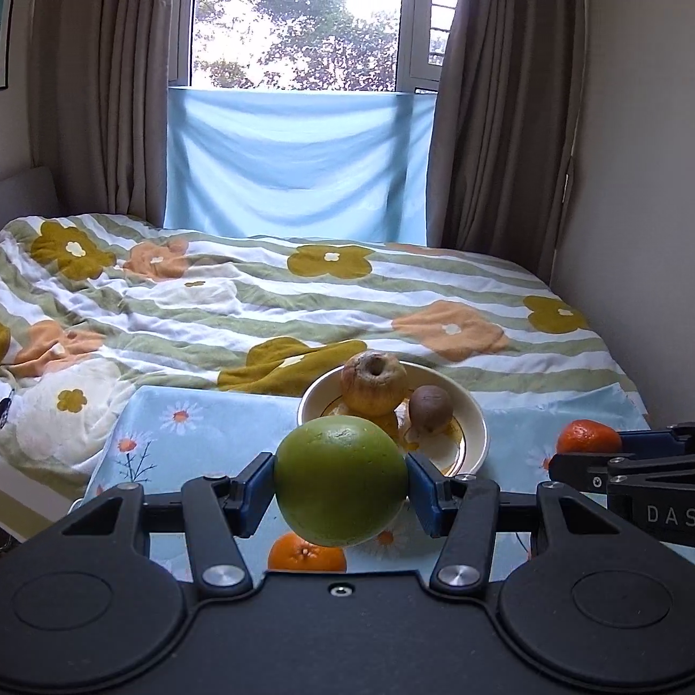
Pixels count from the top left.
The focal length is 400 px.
If a robot cleared objects in order of distance from the camera, farthest first, would the green fruit @ (340, 473) be cleared before the orange @ (295, 553)? -> no
If the green fruit @ (340, 473) were perfectly sharp in this shot, would any blur on the orange @ (295, 553) come from it being in front of the focus or behind the focus? -> behind the focus
